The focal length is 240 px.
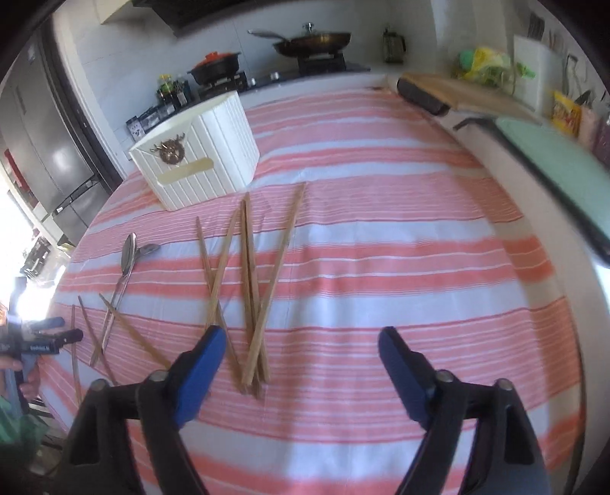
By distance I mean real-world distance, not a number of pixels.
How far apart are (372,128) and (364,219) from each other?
240mm

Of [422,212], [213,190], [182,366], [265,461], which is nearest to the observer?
[182,366]

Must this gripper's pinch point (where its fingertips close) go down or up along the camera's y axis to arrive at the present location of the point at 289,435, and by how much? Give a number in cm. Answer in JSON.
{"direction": "down", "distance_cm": 7.7}

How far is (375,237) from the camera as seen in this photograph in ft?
0.68

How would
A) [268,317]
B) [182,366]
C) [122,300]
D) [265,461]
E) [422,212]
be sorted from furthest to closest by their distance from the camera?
[122,300], [422,212], [268,317], [265,461], [182,366]

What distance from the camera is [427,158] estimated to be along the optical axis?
26.9 centimetres

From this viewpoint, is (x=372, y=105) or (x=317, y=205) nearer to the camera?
(x=317, y=205)

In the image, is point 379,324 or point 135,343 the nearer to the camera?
point 379,324

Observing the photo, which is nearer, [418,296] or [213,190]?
[418,296]

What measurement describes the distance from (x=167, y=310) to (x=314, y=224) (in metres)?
0.18

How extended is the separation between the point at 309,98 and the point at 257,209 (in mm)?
519

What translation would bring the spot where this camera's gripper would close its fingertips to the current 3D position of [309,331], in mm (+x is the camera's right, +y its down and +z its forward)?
(5, 14, 40)

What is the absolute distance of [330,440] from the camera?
0.384 ft

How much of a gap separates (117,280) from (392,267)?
35.1 cm

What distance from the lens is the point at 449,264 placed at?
6.79 inches

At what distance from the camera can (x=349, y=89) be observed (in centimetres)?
55.9

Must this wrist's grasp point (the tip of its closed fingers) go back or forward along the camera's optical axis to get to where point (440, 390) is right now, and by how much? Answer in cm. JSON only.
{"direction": "back", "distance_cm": 6.9}

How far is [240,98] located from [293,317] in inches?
28.65

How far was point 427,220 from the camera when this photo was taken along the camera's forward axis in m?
0.21

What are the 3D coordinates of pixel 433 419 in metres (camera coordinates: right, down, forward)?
(0.039, 0.046, 0.049)

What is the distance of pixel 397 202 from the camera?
229 mm

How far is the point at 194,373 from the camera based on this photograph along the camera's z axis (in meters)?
0.07

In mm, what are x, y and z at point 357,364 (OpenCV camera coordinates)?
(38, 69, 147)

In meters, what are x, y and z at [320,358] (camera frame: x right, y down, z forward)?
(0.014, 0.067, 0.155)

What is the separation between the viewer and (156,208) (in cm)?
35.3

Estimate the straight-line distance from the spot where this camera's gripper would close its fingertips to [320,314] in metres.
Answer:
0.05

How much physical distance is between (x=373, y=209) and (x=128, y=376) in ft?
1.01
